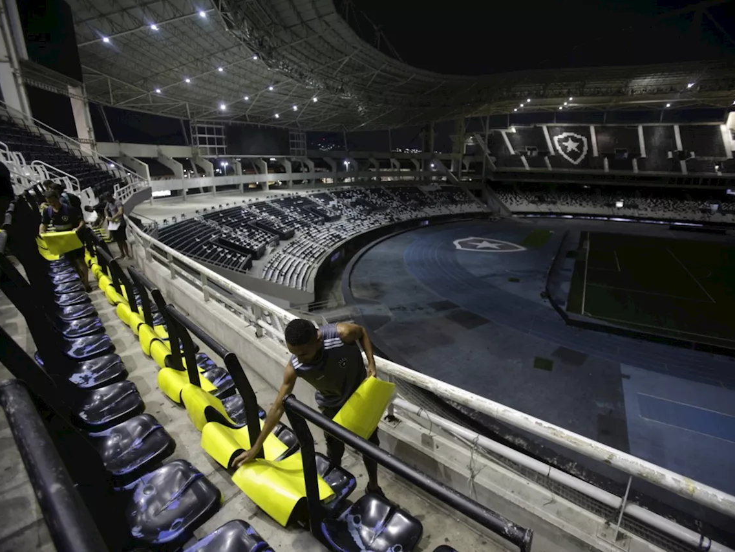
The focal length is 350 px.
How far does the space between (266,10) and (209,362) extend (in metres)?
19.4

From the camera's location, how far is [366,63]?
2393 centimetres

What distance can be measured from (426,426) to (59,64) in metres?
22.5

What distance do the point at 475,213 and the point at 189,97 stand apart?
31583 mm

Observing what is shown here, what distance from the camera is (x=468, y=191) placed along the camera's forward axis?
46686 millimetres

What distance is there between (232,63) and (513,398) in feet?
83.4

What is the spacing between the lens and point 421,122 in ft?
149

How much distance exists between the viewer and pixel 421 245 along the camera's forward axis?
89.8ft

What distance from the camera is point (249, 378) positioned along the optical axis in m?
4.00

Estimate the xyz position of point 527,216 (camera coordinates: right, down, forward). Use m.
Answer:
(19.41, -7.22, 42.20)

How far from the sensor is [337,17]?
58.5 feet

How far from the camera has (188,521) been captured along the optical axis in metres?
2.11

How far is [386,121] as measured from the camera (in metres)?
44.0

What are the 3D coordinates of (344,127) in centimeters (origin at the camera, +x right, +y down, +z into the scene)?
(-310, -2008, 4777)

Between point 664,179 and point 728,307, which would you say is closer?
point 728,307

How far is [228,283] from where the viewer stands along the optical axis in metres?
4.40

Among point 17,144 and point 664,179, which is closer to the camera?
point 17,144

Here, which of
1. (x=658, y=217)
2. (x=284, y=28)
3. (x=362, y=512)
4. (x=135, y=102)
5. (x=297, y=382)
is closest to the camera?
(x=362, y=512)

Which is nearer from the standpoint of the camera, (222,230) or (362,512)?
(362,512)

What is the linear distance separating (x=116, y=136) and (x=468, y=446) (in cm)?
4538

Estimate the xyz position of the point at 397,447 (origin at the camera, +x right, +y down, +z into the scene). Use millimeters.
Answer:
(252, 1404, 2878)

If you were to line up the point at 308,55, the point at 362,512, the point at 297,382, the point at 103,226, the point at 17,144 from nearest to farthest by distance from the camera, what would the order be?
the point at 362,512 < the point at 297,382 < the point at 103,226 < the point at 17,144 < the point at 308,55

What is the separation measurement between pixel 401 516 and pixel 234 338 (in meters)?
3.03
